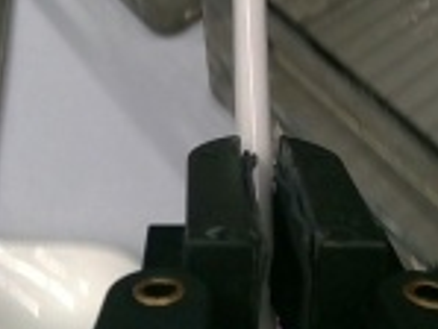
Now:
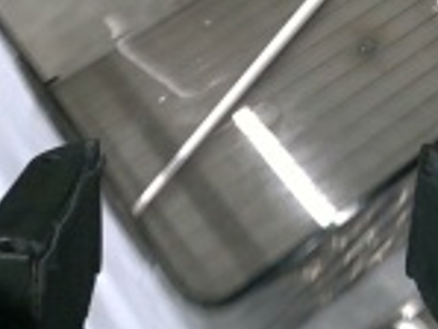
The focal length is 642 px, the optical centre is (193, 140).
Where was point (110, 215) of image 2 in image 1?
out of view
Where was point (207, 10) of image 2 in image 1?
out of view
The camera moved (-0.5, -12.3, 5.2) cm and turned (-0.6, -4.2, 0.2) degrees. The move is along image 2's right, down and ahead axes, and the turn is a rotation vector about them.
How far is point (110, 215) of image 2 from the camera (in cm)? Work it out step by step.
In image 1: out of view, so can't triangulate
Estimated depth ≈ 25.2 cm
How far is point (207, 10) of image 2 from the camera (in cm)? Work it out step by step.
In image 1: out of view, so can't triangulate
Estimated depth ≈ 30.1 cm
